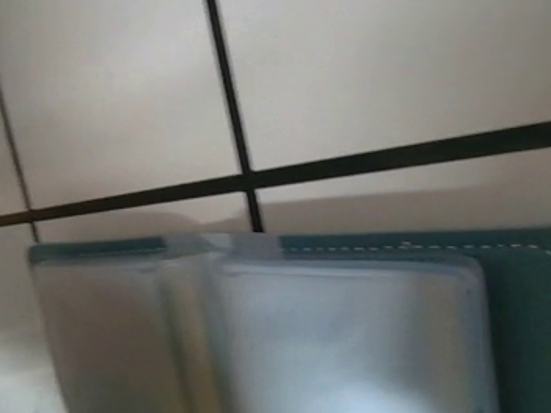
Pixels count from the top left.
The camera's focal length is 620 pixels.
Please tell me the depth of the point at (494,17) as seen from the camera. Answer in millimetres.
94 millimetres
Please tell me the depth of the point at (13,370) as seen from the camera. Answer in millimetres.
238 millimetres
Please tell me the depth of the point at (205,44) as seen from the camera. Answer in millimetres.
136 millimetres
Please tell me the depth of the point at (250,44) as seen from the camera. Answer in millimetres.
127 millimetres
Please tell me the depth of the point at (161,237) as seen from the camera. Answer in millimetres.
159 millimetres
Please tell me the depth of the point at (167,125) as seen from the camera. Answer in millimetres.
149 millimetres
